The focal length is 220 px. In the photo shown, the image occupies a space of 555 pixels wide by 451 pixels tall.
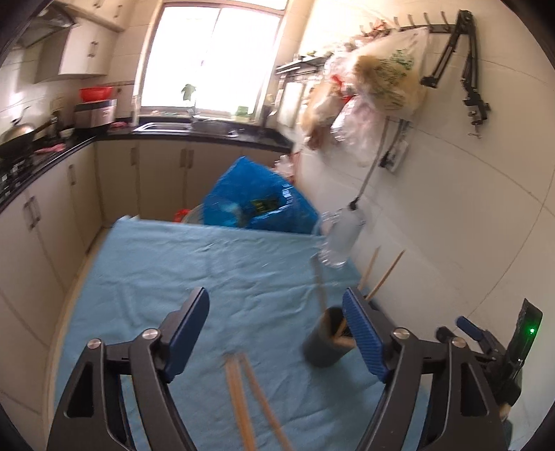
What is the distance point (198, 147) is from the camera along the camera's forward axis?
1.284 meters

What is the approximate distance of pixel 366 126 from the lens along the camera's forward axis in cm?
65.6

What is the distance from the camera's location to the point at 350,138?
26.67 inches

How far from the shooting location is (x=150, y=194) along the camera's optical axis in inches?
53.44

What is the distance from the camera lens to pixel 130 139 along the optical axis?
43.23 inches

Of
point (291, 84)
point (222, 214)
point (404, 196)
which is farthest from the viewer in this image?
point (291, 84)

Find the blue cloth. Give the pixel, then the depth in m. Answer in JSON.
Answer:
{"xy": [194, 272], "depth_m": 0.438}

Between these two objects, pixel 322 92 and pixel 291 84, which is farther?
pixel 291 84

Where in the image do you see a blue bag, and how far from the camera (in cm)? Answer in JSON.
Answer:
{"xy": [259, 205], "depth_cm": 90.5}

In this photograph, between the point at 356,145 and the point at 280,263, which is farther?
the point at 356,145

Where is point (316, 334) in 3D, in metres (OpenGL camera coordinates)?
(0.061, -0.171, -0.304)

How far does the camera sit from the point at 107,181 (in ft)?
3.900

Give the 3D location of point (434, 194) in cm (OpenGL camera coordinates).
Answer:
(42.7, 8.8, -46.8)

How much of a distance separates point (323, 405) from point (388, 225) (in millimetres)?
557

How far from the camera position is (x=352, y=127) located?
26.00 inches

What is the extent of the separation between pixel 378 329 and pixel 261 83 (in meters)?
2.057

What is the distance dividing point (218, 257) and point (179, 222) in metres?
0.501

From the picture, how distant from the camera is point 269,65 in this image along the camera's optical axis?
4.968 feet

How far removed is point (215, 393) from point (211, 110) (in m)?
2.003

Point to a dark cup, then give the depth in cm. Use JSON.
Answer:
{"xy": [326, 343], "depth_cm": 28.1}
